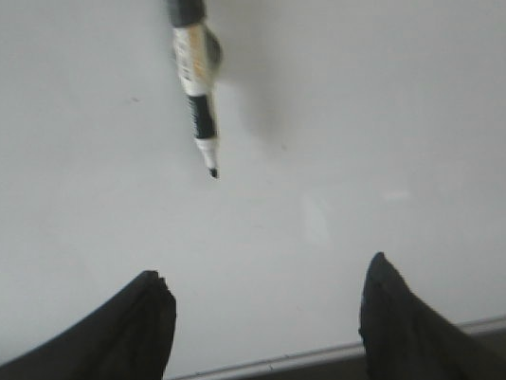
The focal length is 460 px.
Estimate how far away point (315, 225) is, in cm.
35.7
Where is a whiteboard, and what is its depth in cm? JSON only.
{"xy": [395, 124], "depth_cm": 31.7}
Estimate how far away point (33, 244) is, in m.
0.35
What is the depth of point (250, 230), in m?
0.36
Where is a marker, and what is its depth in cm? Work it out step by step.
Pixel: (187, 9)
Opposite edges: (183, 86), (212, 81)
Span in pixels = sqrt((212 - 183)^2 + (86 - 81)^2) = 29 px
True span ≈ 1.7 cm
Depth = focal length * true span / span in pixels = 460 * 1.7 / 29 = 27.0 cm
